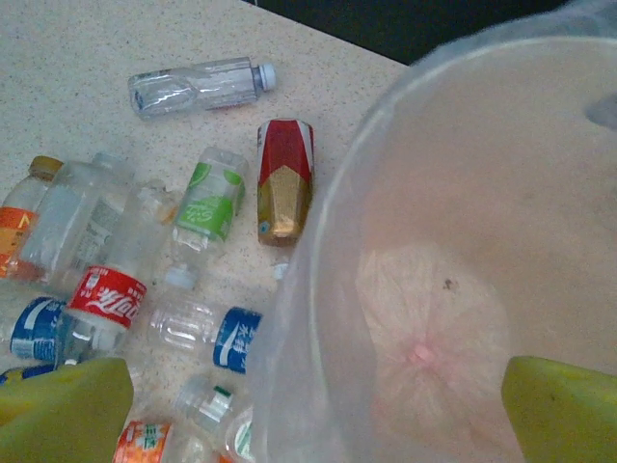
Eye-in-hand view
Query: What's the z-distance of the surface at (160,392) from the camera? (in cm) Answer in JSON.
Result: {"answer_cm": 40.6}
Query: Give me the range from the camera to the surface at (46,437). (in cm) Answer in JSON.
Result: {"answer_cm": 6.6}
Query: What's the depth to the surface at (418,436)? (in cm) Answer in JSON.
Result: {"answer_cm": 40.0}
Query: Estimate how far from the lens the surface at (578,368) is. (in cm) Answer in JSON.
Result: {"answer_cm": 8.2}
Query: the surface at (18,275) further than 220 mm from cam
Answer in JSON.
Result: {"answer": true}
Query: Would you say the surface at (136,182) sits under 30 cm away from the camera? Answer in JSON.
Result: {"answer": false}
